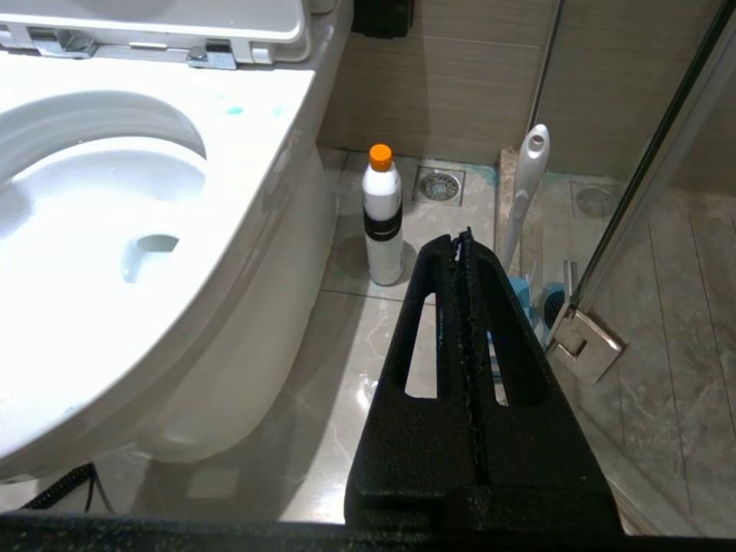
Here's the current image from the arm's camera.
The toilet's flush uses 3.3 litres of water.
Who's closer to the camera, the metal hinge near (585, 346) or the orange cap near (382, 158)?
metal hinge

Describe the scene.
This is a bathroom with a white toilet on the left and a glass panel with a metal hinge on the right. A white bottle with an orange cap stands on the shiny tiled floor near a drain, and a white-handled brush is close to the glass. A black gripper reaches in from the bottom of the view.

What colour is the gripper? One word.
Black

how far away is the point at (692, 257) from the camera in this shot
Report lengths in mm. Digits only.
322

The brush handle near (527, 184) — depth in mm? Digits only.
458

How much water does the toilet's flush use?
The toilet's flush uses 3.3 litres of water.

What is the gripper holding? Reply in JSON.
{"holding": null}

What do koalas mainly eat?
Koalas mainly eat eucalyptus leaves.

